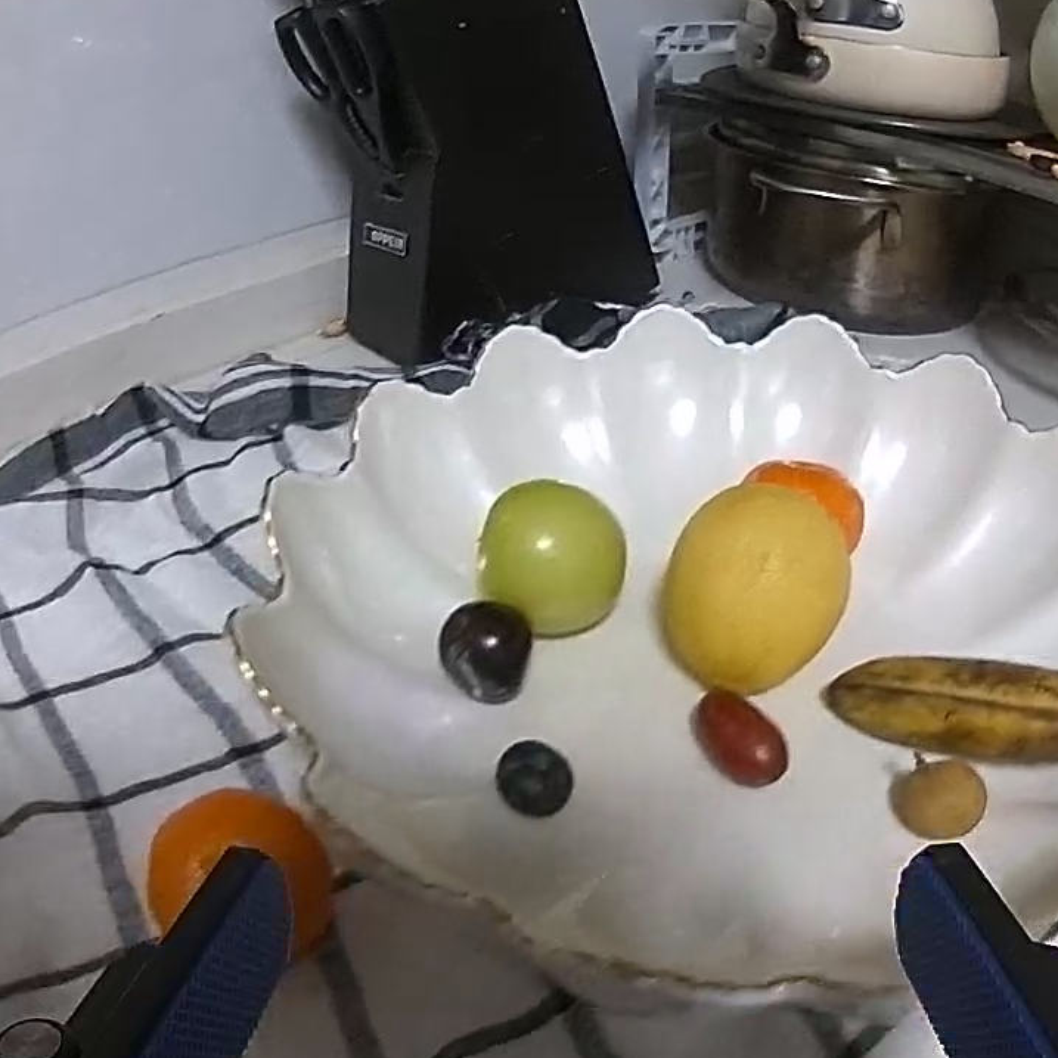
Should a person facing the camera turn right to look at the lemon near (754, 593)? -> no
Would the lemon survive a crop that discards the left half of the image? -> yes
